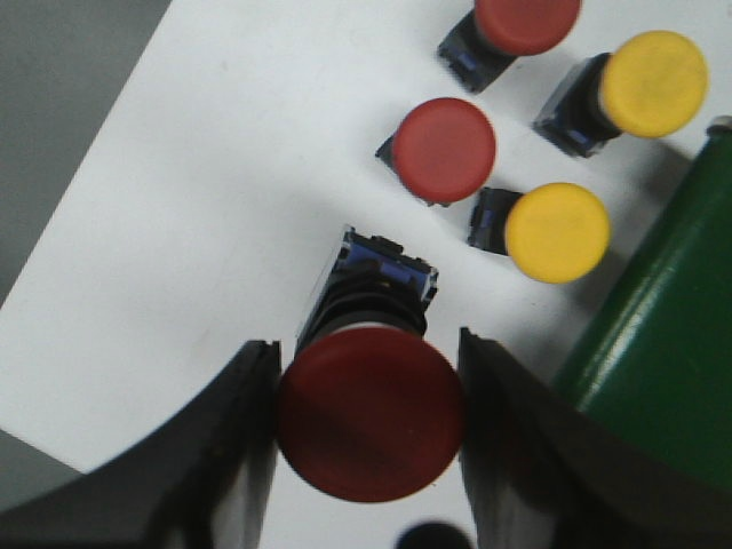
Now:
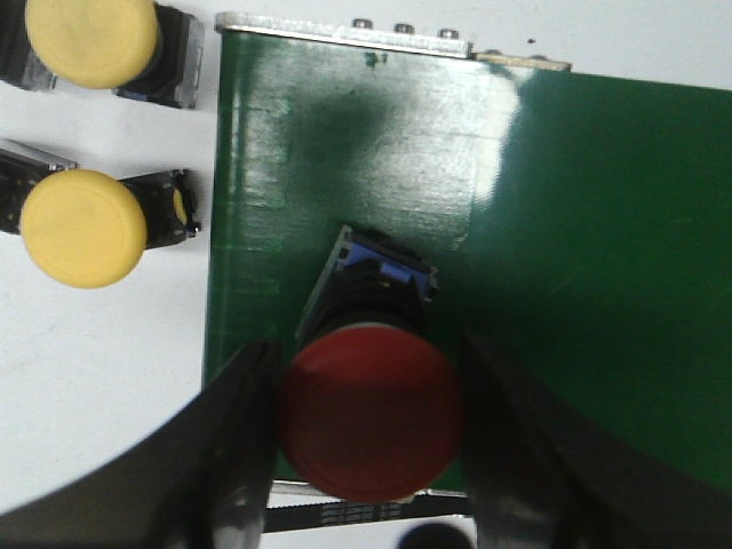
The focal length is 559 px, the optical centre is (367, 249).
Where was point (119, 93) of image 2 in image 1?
[561, 125]
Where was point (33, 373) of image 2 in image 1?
hidden
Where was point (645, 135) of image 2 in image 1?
out of view
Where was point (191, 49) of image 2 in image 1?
hidden
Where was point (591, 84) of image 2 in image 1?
out of view
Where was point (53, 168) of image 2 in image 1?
hidden
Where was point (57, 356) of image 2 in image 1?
hidden
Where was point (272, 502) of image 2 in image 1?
hidden
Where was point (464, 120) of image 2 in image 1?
out of view
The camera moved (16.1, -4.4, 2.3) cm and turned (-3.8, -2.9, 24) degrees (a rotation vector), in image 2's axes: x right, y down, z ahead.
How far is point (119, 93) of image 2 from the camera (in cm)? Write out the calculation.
Match in image 1: (561, 125)
Lens distortion: small
Without the rotation = (561, 125) rotated by (3.8, 2.9, -24) degrees = (519, 7)
Shift in x = 519 - 119 = 400 px
Pixels from centre = 519 - 367 = 152 px
Depth = (focal length × move right - pixels from centre × move ahead) / shift = (559 × 16.1 - 152 × 2.3) / 400 = (8999.9 - 349.6) / 400 = 8650.3 / 400 = 21.6 cm
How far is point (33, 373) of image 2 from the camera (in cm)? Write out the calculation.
Match in image 1: hidden, so can't triangulate
Estimated depth ≈ 26.2 cm
